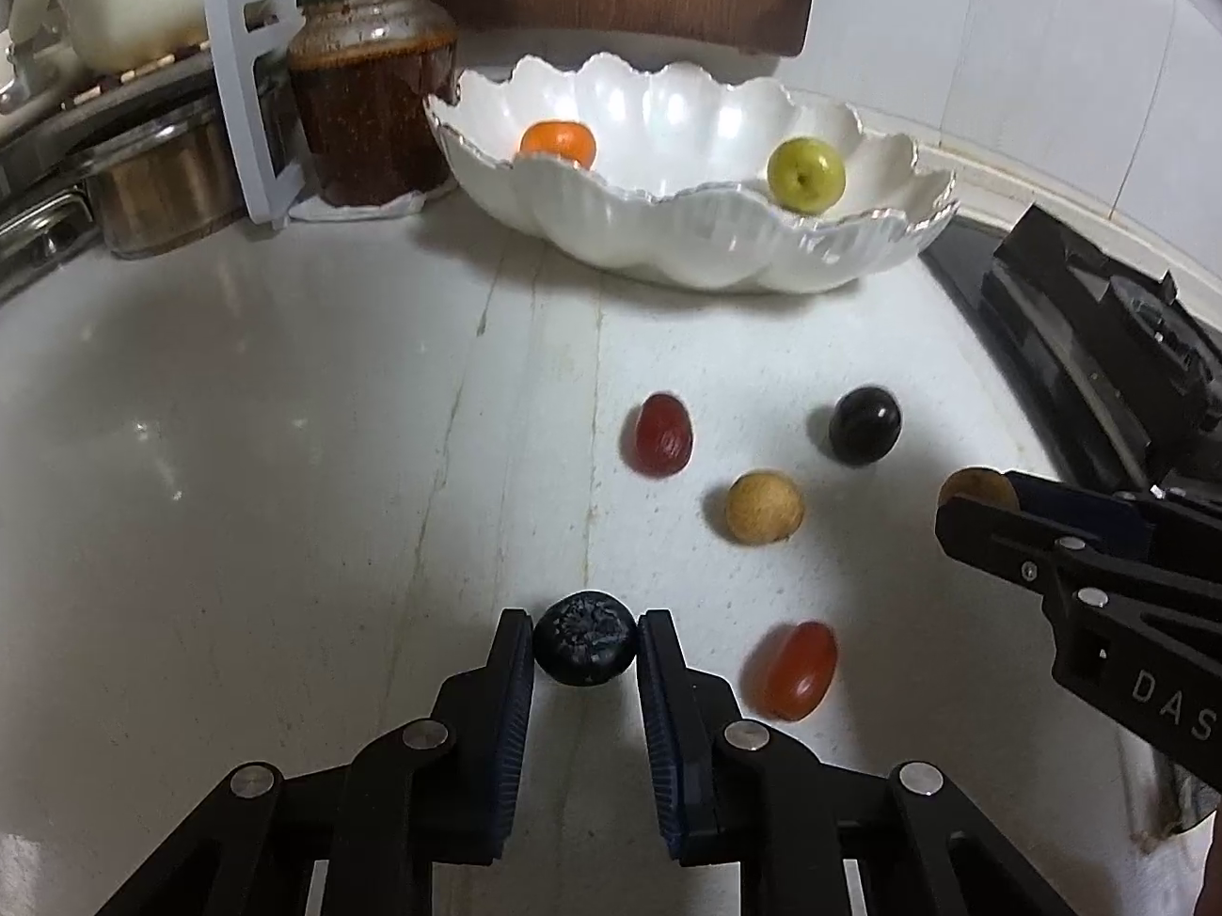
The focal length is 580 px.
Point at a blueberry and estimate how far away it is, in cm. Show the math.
Position in the image: (584, 638)
Edge pixels: (561, 600), (609, 681)
Size in pixels = √((609 − 561)² + (681 − 600)²) = 94 px
Real size ≈ 2.0 cm
Distance from the camera = focal length × real size / size in pixels = 580 × 2.0 / 94 = 12.3 cm
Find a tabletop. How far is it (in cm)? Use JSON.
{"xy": [262, 452], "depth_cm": 18.6}
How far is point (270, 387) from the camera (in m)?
0.208
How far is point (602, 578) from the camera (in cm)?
16.1
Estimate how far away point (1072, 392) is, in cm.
22.9
